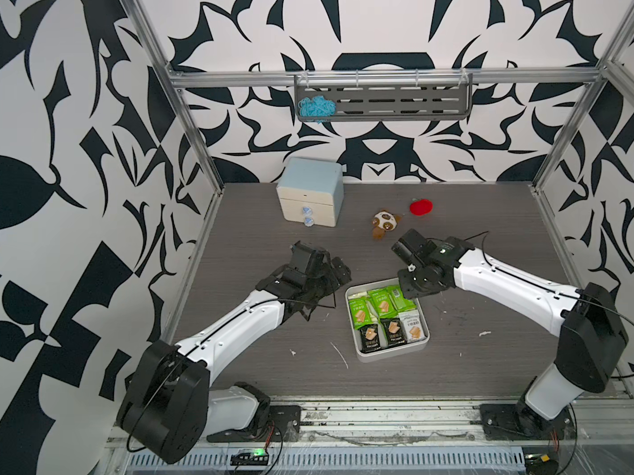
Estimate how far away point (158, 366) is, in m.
0.445
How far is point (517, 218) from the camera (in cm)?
114.0
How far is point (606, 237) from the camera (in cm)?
93.7
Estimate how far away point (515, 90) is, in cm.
99.7
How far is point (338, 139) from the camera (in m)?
1.128
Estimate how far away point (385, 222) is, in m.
1.075
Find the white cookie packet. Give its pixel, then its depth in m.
(410, 321), 0.872 m
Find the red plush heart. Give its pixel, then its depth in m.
(420, 207), 1.141 m
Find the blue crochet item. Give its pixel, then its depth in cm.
(320, 109), 92.0 cm
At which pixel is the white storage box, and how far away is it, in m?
(362, 356), 0.805 m
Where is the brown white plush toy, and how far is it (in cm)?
(384, 220), 108.1 cm
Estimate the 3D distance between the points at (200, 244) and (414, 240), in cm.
78.4
